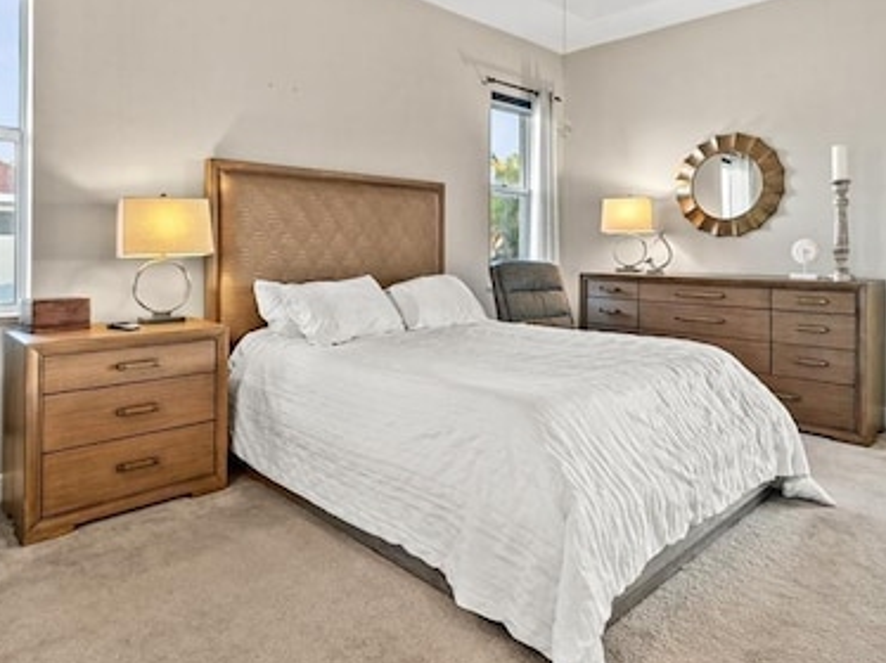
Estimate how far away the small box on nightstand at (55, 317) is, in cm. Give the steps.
Edge pixels: (20, 318), (91, 315)
Real size ≈ 30.8 cm
Size in pixels = √((91 − 20)² + (318 − 315)²) = 71 px
Focal length ≈ 620 px
Distance from the camera = focal length × real size / size in pixels = 620 × 30.8 / 71 = 269.0 cm
